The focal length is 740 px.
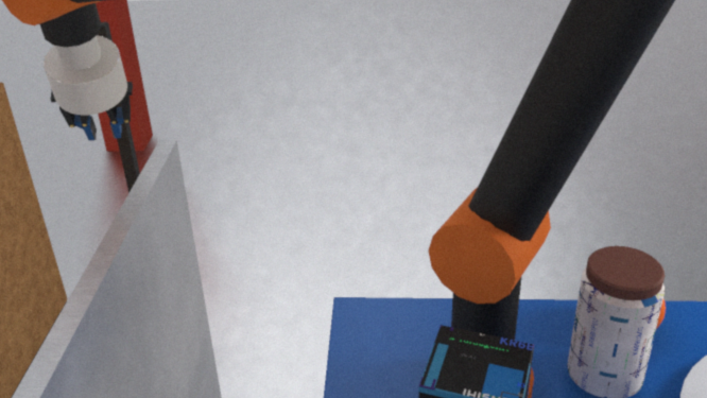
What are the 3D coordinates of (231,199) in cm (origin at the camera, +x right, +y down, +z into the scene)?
(-46.5, 0.0, 281.2)

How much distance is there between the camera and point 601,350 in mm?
736

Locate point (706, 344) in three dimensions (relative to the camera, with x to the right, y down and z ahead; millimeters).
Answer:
(387, 160, 833)

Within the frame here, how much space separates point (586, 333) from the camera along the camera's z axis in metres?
0.741

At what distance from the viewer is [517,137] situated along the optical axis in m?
0.582

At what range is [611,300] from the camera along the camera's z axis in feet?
2.311

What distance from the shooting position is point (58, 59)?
0.818 m

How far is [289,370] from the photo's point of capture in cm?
204.9

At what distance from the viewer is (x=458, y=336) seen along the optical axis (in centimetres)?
58.5

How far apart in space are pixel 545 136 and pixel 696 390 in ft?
1.209

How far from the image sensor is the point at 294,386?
199.9cm

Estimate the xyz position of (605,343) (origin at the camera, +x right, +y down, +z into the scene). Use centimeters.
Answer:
(24.3, 13.9, 72.9)

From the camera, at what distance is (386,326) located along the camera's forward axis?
870 millimetres
